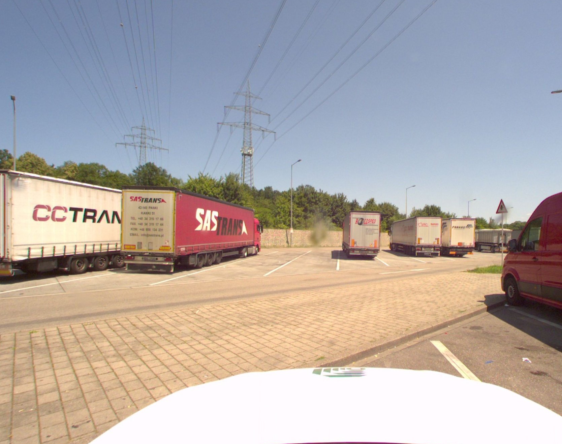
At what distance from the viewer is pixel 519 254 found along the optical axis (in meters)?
6.82

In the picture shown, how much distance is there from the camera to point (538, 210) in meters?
6.21

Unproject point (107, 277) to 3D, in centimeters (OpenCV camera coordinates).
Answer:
(-730, 243, 1543)

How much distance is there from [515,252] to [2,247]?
16.3 meters

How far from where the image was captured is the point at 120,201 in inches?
644

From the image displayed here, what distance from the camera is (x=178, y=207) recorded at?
16362mm

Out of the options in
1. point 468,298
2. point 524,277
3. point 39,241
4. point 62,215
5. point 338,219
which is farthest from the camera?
point 338,219

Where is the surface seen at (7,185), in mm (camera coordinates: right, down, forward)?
(-9311, -1172, 13252)

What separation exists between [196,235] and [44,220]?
20.0 ft

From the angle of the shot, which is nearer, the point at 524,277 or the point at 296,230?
the point at 524,277

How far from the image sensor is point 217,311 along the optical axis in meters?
6.90

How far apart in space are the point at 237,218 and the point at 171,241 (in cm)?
941

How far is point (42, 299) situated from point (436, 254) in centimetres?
2932

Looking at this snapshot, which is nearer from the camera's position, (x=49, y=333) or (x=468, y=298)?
(x=49, y=333)

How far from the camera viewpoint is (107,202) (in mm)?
17964

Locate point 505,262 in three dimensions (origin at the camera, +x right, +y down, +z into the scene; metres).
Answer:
(5.77, 1.00, 7.52)

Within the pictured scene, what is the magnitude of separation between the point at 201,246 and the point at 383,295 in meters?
12.8

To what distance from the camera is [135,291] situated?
1140cm

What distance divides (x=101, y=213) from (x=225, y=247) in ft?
23.9

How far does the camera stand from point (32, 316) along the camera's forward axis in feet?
25.4

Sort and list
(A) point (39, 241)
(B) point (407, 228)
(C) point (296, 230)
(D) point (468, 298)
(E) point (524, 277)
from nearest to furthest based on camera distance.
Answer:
(E) point (524, 277)
(D) point (468, 298)
(A) point (39, 241)
(B) point (407, 228)
(C) point (296, 230)

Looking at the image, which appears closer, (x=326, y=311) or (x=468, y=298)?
(x=326, y=311)

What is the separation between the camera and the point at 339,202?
2377 inches
